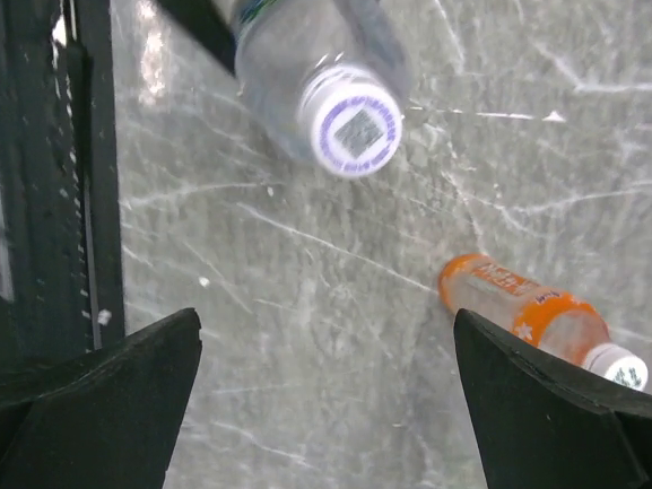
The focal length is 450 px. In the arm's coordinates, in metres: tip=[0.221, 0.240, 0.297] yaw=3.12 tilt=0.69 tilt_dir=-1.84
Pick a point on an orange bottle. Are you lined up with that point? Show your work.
Orange bottle: pixel (542, 315)
Going straight down, the gripper lands at: (280, 223)
Offset right in the image ≈ 0.168 m
Offset up in the image ≈ -0.046 m
Image right, in the arm's axes = (cos(yaw), sin(yaw)) = (cos(3.12), sin(3.12)) = (-1.000, 0.022)
Image up, in the arm's axes = (-sin(yaw), cos(yaw)) = (-0.022, -1.000)
Move = offset right × image right + offset up × image up = 0.168 × (-1.000, 0.022) + (-0.046) × (-0.022, -1.000) = (-0.167, 0.050) m
Target = tip + move = (0.221, 0.240) + (-0.167, 0.050) = (0.054, 0.290) m
Distance to move = √((-0.167)² + 0.050²) = 0.174 m
Lined up (within 0.02 m)? 0.174 ≥ 0.02, so no
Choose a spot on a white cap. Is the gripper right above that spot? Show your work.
White cap: pixel (608, 360)
Going straight down, the gripper lands at: (280, 223)
Offset right in the image ≈ 0.178 m
Offset up in the image ≈ -0.059 m
Image right, in the arm's axes = (cos(yaw), sin(yaw)) = (cos(3.12), sin(3.12)) = (-1.000, 0.022)
Image up, in the arm's axes = (-sin(yaw), cos(yaw)) = (-0.022, -1.000)
Move = offset right × image right + offset up × image up = 0.178 × (-1.000, 0.022) + (-0.059) × (-0.022, -1.000) = (-0.177, 0.063) m
Target = tip + move = (0.221, 0.240) + (-0.177, 0.063) = (0.044, 0.303) m
Distance to move = √((-0.177)² + 0.063²) = 0.188 m
Lined up (within 0.02 m)? 0.188 ≥ 0.02, so no
